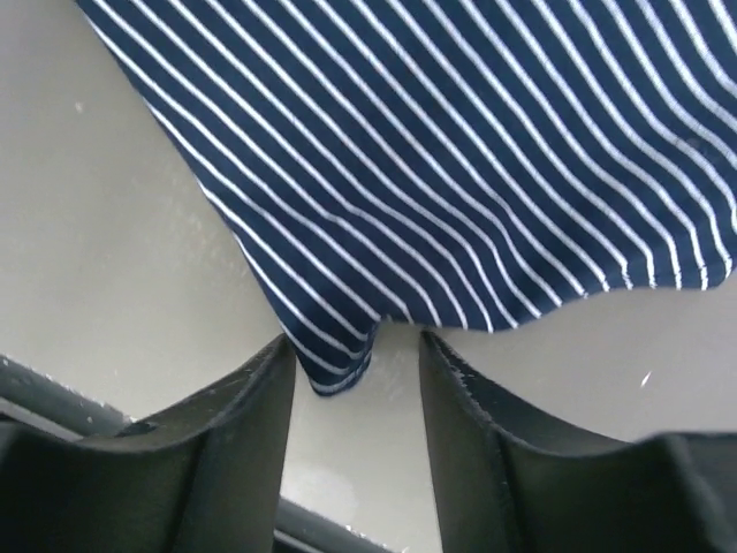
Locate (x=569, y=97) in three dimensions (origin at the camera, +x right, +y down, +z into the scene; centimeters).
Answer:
(5.3, -4.8, 11.8)

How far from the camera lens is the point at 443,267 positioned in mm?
132

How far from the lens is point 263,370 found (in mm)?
106

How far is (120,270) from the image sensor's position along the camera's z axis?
0.470 ft

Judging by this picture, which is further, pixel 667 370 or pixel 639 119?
pixel 667 370

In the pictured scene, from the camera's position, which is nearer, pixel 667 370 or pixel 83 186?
pixel 83 186

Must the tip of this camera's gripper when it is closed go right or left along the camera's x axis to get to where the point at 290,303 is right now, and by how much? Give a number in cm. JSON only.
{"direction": "left", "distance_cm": 1.9}

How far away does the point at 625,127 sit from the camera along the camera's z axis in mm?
121

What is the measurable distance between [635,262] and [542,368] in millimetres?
49

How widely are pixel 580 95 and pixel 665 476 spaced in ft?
0.37

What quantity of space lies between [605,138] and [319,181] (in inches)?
3.10

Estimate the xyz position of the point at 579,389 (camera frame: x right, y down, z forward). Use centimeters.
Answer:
(7.6, 3.9, 16.1)

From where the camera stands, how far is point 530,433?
0.07 meters

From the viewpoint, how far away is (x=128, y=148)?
0.13 metres

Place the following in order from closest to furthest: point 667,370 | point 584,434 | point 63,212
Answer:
point 584,434, point 63,212, point 667,370

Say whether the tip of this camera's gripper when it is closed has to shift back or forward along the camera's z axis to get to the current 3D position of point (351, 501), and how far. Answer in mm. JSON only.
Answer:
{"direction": "forward", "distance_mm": 33}

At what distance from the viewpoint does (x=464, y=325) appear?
0.14 metres

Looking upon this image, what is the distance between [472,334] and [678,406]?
0.278 feet

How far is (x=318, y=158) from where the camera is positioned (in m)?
0.12

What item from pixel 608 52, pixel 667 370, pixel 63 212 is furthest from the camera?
pixel 667 370

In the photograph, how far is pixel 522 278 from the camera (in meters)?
0.14

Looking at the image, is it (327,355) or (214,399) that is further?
(327,355)

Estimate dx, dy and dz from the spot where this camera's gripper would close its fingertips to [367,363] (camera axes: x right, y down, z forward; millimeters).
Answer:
(4, 8, 5)

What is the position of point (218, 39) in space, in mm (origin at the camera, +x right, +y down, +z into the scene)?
(-38, -61, 114)

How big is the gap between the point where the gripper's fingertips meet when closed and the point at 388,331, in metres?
0.01

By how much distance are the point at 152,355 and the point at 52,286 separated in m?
0.04
